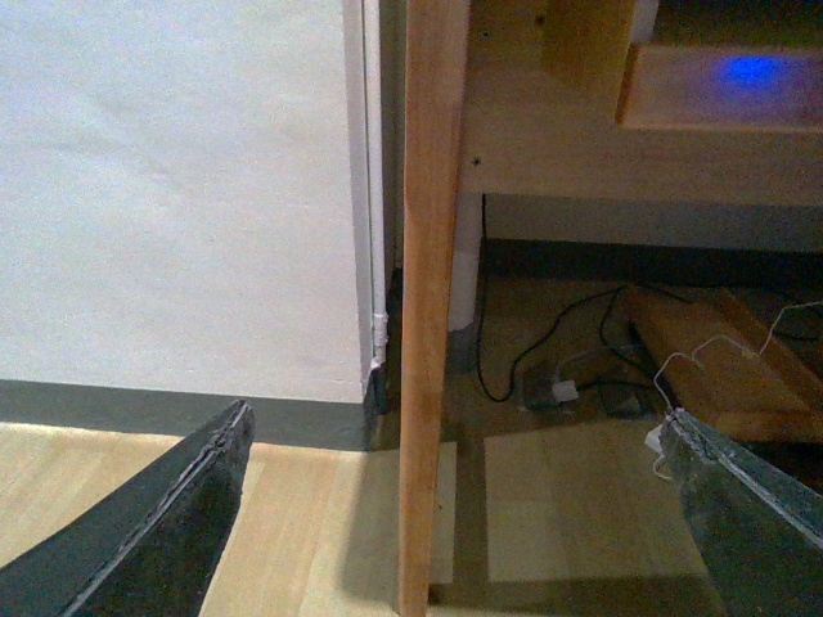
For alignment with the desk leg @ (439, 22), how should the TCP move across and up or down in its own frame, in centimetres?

0.8 cm right and 6.9 cm up

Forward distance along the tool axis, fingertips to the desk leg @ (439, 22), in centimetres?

25.7 cm

